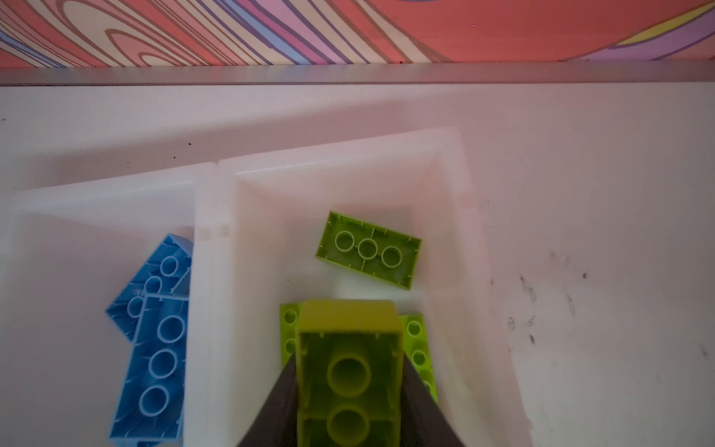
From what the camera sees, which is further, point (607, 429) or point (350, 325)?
point (607, 429)

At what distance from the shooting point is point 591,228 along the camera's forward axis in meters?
0.177

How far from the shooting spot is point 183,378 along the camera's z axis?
13.3cm

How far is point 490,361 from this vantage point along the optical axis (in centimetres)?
9.5

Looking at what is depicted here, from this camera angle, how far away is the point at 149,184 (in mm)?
130

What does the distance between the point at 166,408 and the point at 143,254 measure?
118 mm

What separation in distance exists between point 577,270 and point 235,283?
217mm

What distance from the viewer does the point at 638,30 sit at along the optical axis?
0.663ft

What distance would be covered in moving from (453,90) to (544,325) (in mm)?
180

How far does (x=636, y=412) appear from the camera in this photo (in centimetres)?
15.0

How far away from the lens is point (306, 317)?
8.1 centimetres

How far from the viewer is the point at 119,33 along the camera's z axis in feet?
0.815

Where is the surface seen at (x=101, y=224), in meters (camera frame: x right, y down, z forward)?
(-0.155, 0.002, 0.161)

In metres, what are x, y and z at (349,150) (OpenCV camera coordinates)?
(0.003, -0.032, 0.121)

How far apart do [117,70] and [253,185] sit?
0.969 feet

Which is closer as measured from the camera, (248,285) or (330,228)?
(248,285)

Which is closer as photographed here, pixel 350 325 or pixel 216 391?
pixel 350 325

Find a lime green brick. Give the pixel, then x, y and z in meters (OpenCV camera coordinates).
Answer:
(348, 336), at (0.002, 0.033, 0.078)
